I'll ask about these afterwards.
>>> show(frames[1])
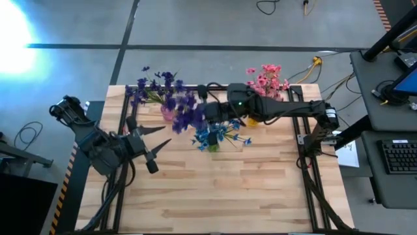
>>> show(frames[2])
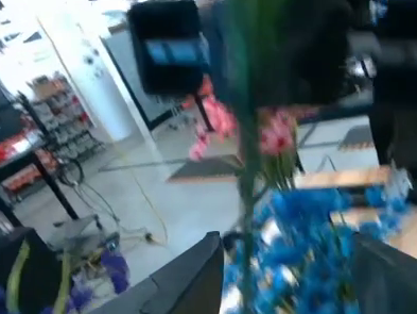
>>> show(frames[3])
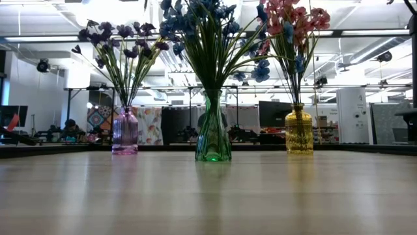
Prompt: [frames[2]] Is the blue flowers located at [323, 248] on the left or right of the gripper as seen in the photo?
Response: Right.

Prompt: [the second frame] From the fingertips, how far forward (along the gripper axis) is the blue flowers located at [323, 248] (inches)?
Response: Roughly 5.6 inches.

